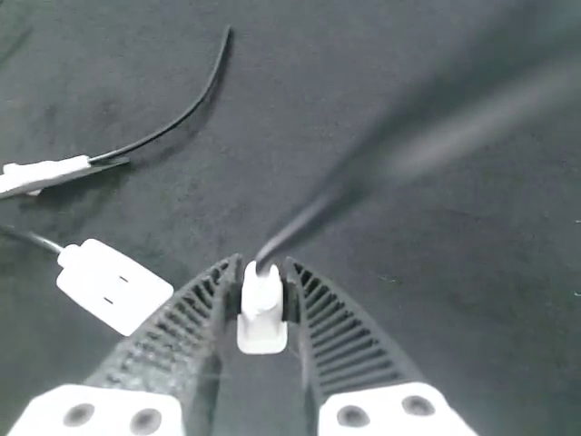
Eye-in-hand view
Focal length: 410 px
Q: need width of the held plug near column 261, row 309
A: 12 mm
Q: How far away does the held plug near column 261, row 309 sit from the point where this was shot?
A: 119 mm
